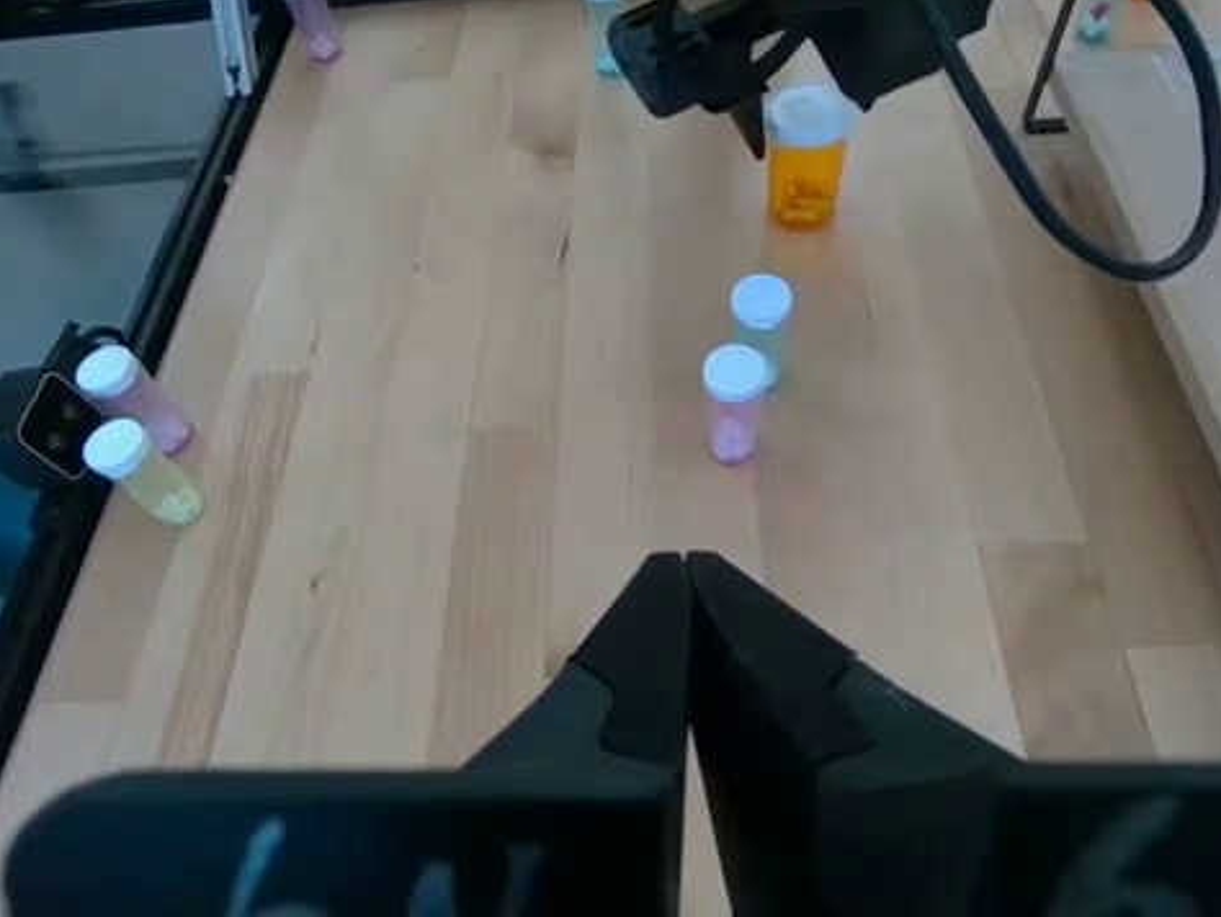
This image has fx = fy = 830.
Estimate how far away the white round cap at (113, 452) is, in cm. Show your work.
Real size ≈ 2.7 cm
Endpoints: (95, 470), (141, 425)
Size in the image = √((141 - 95)² + (470 - 425)²) = 64 px
Distance from the camera = focal length × real size / size in the image = 830 × 2.7 / 64 = 35.0 cm
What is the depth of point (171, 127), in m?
1.989
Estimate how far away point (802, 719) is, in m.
0.065
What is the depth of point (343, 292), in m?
0.491
